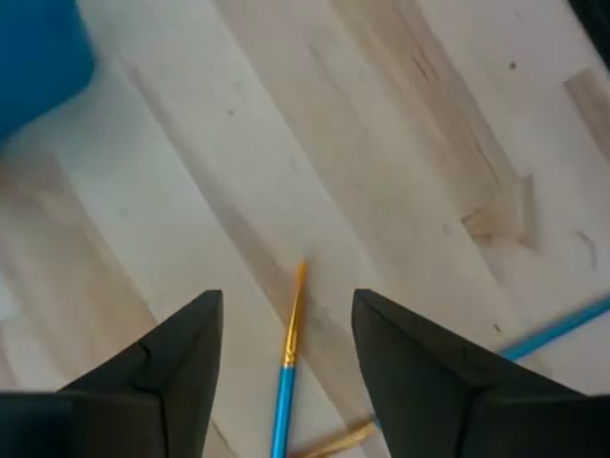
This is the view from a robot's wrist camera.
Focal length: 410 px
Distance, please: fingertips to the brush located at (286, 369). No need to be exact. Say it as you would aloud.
eight centimetres

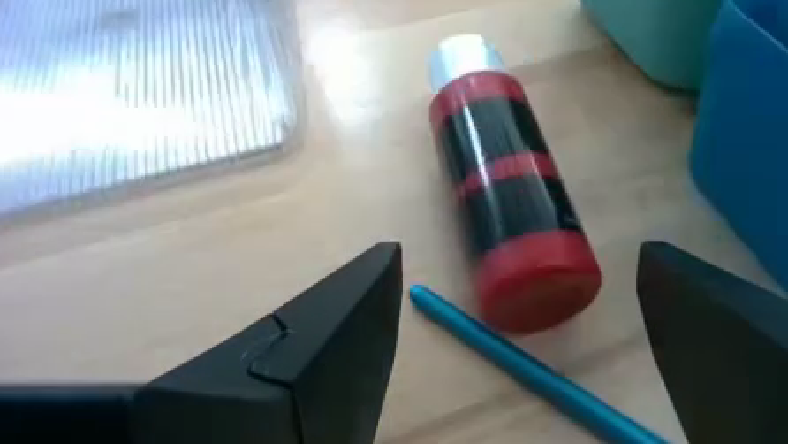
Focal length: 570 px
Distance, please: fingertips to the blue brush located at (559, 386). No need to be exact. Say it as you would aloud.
five centimetres

